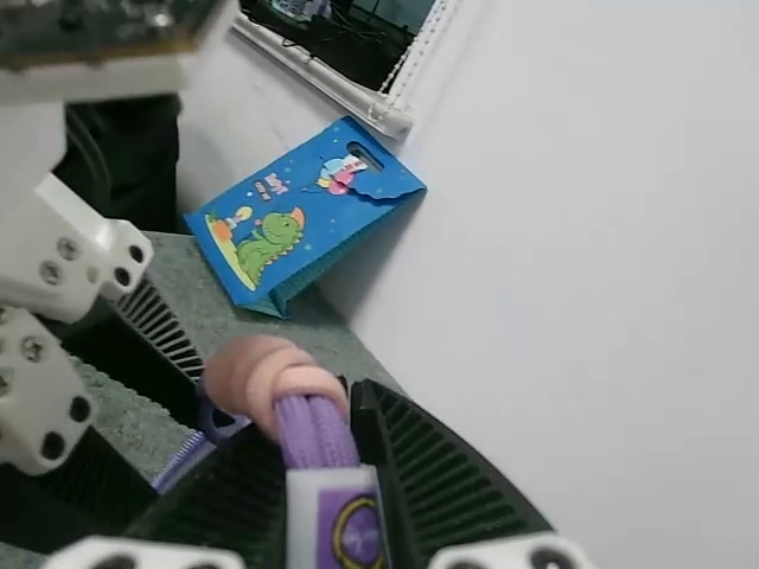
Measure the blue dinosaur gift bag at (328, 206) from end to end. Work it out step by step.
Actual size ≈ 26.9 cm
Endpoints: (218, 277), (398, 162)
Size in pixels = √((398 − 218)² + (277 − 162)²) = 214 px
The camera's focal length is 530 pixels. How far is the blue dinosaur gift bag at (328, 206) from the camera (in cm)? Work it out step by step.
Distance = focal length × actual size / size in pixels = 530 × 26.9 / 214 = 66.6 cm
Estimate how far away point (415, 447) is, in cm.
10.1
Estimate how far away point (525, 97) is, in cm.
58.8
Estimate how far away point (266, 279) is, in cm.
63.9
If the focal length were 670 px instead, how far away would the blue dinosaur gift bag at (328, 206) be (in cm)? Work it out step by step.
Distance = focal length × actual size / size in pixels = 670 × 26.9 / 214 = 84.2 cm
